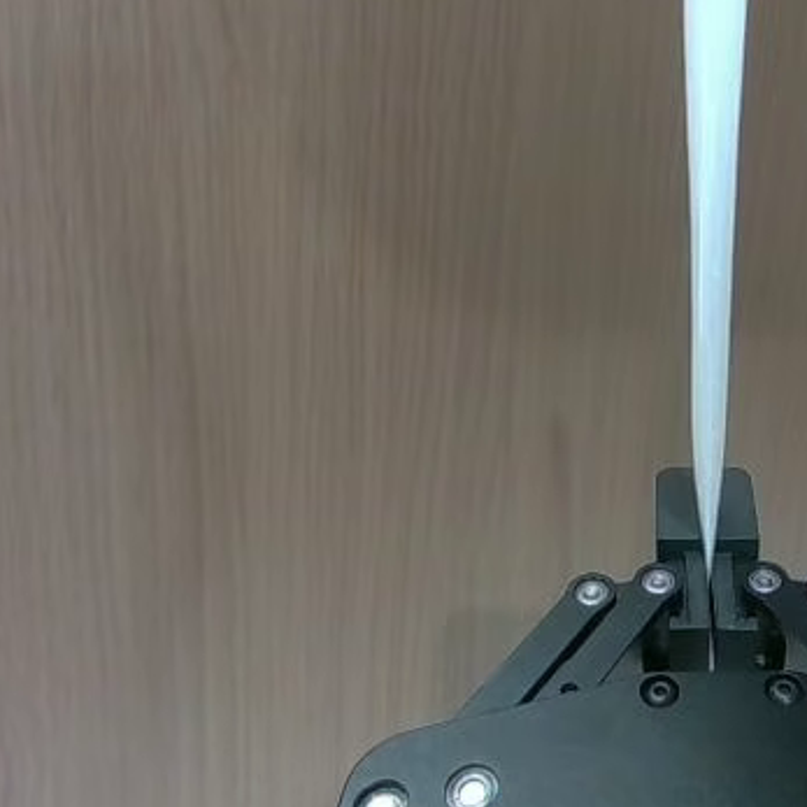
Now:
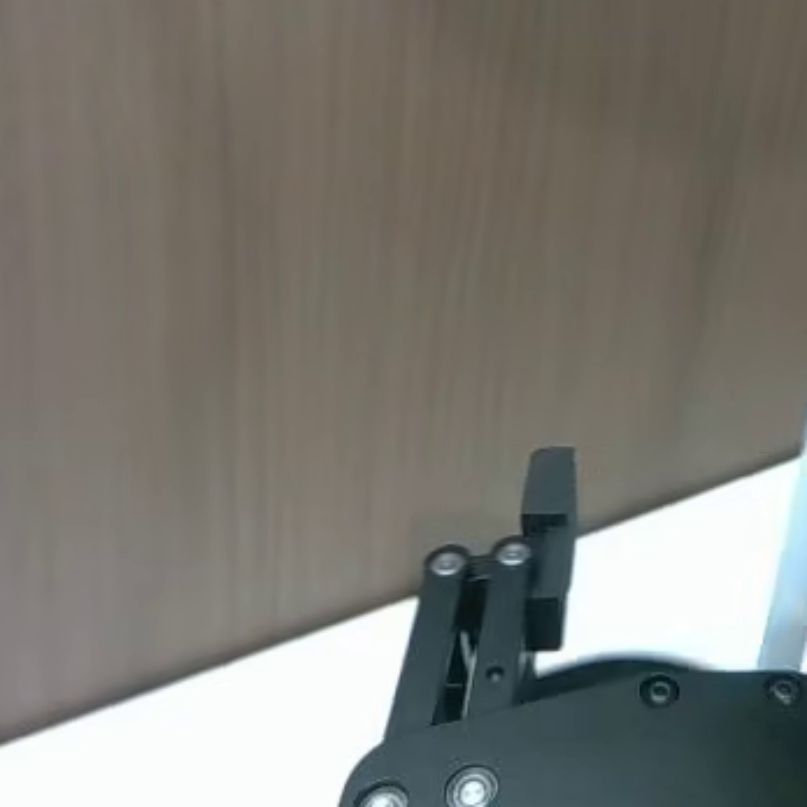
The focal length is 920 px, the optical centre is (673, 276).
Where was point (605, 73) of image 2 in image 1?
[574, 264]
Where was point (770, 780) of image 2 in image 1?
on the gripper
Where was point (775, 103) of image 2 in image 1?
[745, 274]
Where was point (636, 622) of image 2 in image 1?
hidden
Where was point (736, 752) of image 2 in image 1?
on the gripper
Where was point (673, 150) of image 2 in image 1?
[644, 328]
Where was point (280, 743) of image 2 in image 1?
out of view
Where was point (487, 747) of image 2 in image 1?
on the gripper
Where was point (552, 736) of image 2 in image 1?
on the gripper
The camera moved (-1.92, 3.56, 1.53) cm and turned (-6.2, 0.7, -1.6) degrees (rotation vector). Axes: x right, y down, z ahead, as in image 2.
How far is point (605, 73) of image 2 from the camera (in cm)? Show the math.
In image 1: (574, 264)
Lens distortion: small
Without the rotation = (574, 264) rotated by (6.2, -0.7, 1.6) degrees = (564, 161)
Shift in y = 161 − 73 = 88 px
Pixels from centre = 161 − 276 = -115 px
Depth = (focal length × move down − pixels from centre × move ahead) / shift = (920 × 3.56 − (-115) × 1.53) / 88 = (3275.2 − (-175.95)) / 88 = 3451.15 / 88 = 39.2 cm
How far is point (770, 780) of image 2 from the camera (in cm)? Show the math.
In image 1: it moves with the camera, so can't triangulate
Depth ≈ 10.4 cm
